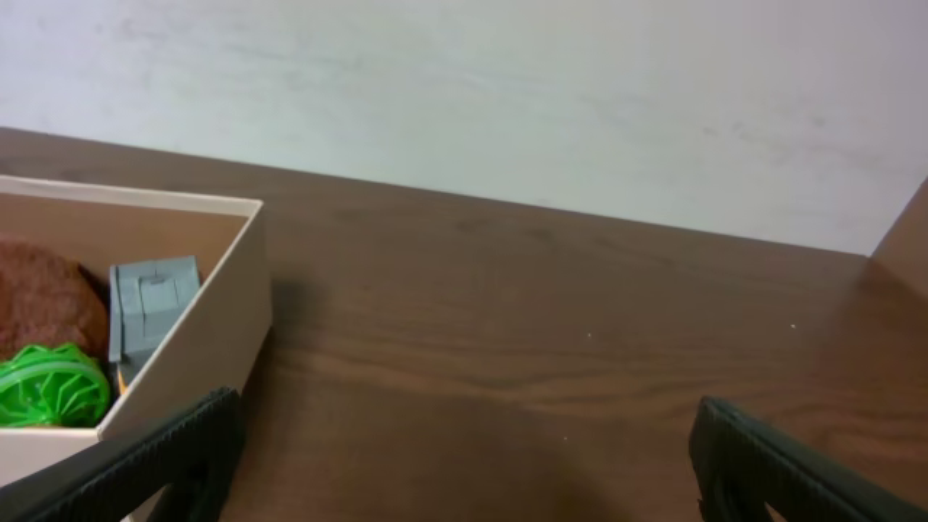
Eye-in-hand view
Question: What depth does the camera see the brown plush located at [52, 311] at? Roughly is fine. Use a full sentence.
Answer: From the viewpoint of this photo, the brown plush located at [52, 311] is 10 inches away.

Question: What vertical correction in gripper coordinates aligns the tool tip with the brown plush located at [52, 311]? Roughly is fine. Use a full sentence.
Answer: The up/down move of the end effector in its own frame that lines it up with the brown plush located at [52, 311] is 2 inches down.

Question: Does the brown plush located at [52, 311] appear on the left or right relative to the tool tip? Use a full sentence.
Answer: In the photo, the brown plush located at [52, 311] is found to the left of the gripper.

